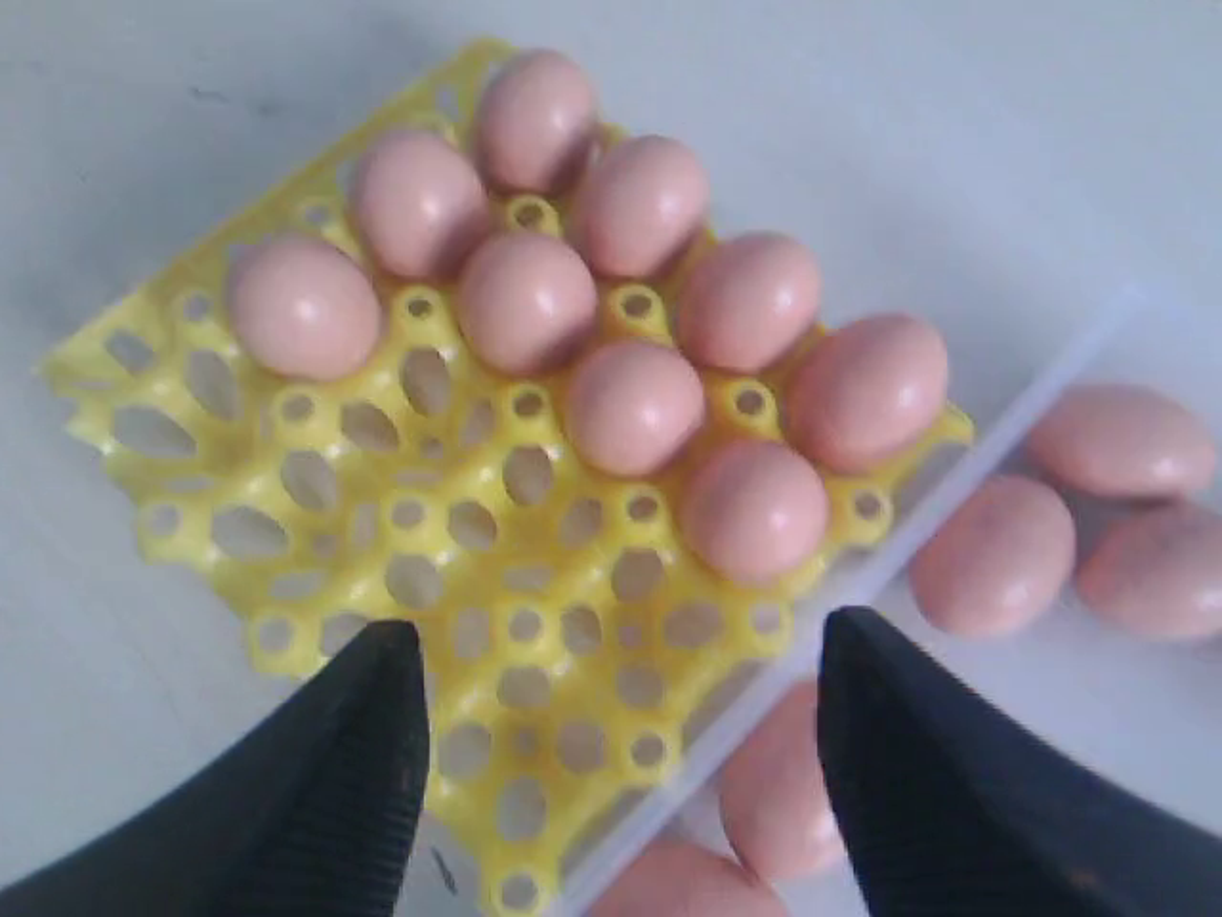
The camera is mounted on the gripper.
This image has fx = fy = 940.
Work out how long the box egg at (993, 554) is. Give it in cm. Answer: 5.4 centimeters
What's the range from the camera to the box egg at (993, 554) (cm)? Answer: 27.8 centimeters
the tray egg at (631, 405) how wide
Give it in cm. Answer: 3.7 centimeters
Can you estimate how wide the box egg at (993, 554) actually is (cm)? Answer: 3.6 centimeters
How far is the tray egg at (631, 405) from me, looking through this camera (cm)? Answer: 26.2 centimeters
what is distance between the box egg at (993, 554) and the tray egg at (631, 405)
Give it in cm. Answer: 11.7 centimeters
